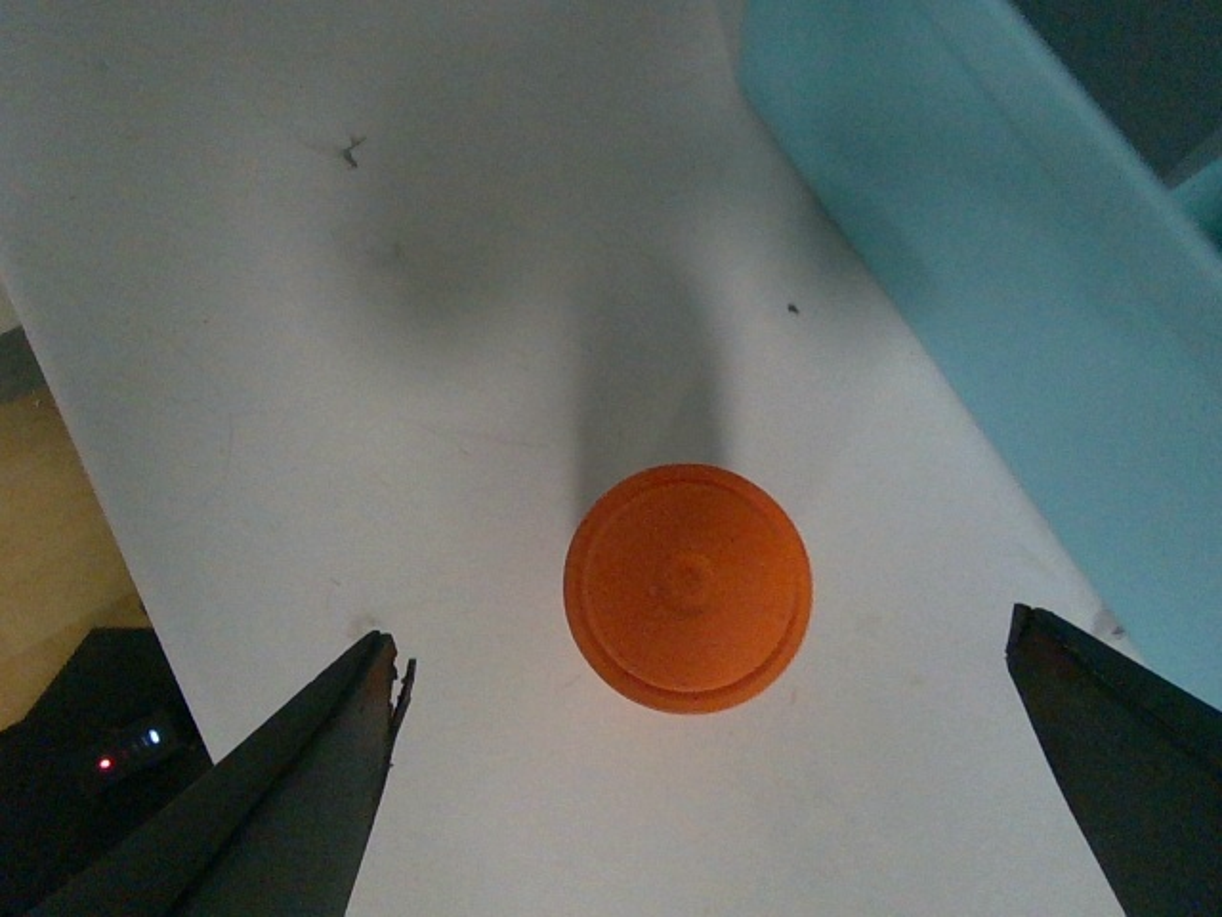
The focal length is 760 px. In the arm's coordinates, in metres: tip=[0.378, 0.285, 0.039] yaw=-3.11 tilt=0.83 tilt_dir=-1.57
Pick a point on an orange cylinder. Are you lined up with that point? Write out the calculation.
Orange cylinder: pixel (688, 587)
Going straight down, the gripper lands at: (649, 654)
Offset right in the picture ≈ 0.006 m
Offset up in the picture ≈ 0.011 m
Picture right, in the arm's axes = (cos(yaw), sin(yaw)) = (cos(-3.11), sin(-3.11)) = (-1.000, -0.032)
Picture up, in the arm's axes = (-sin(yaw), cos(yaw)) = (0.032, -1.000)
Move = offset right * picture right + offset up * picture up = 0.006 * (-1.000, -0.032) + 0.011 * (0.032, -1.000) = (-0.006, -0.011) m
New position = tip + move = (0.378, 0.285) + (-0.006, -0.011) = (0.372, 0.274) m
Distance to move = sqrt((-0.006)^2 + (-0.011)^2) = 0.013 m
Lined up (within 0.02 m)? 0.013 < 0.02, so yes
